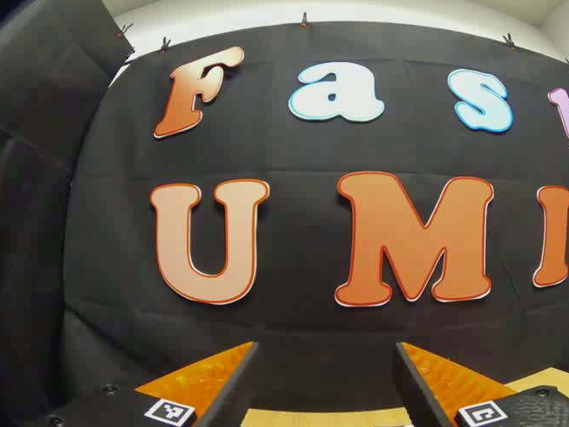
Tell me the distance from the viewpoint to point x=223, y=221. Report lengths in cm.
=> I'd estimate 64.1 centimetres.
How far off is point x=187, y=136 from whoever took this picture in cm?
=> It's 71.4 centimetres away.
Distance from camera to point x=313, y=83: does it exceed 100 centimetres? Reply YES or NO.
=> NO
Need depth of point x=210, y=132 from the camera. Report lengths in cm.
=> 70.2 centimetres or so.
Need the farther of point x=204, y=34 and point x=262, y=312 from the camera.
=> I think point x=204, y=34.
